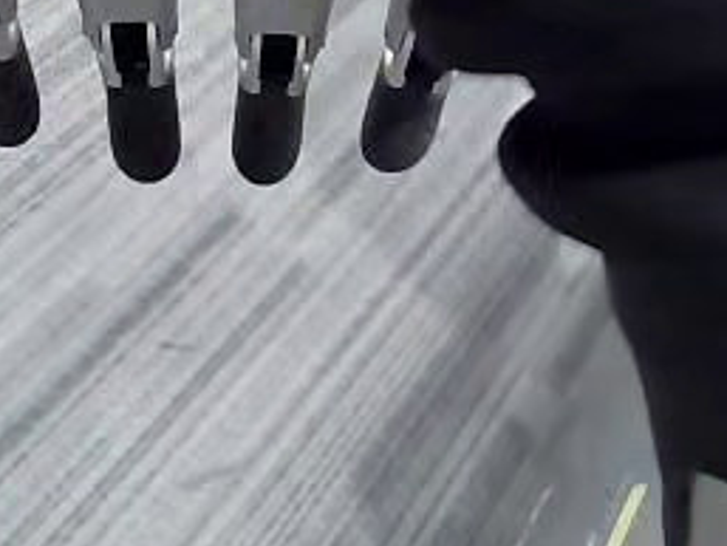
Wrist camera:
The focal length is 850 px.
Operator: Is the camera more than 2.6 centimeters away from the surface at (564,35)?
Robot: yep
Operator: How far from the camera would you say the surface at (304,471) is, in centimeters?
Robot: Its depth is about 60.9 centimeters.
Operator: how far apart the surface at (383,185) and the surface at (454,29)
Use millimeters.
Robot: 678 millimeters
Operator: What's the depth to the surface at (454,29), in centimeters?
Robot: That's 6.2 centimeters.
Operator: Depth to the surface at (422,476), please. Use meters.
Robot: 0.640 meters from the camera.
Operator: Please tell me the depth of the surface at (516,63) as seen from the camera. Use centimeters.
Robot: Its depth is about 6.0 centimeters.
